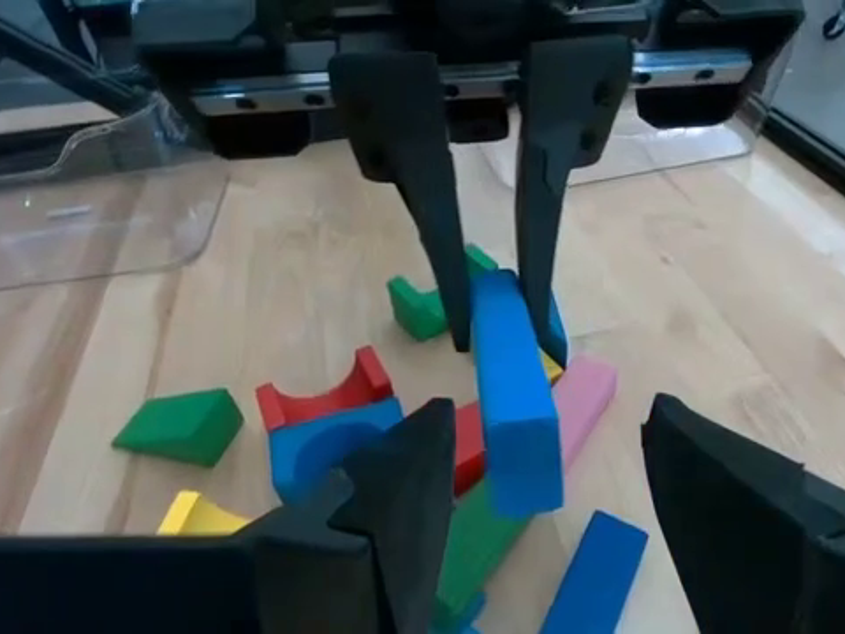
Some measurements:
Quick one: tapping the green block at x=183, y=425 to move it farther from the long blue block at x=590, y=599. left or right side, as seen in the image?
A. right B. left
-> A
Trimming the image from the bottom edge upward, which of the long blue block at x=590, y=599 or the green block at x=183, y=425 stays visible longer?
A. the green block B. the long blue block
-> A
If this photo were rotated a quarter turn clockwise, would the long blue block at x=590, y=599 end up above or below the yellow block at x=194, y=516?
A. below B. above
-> A
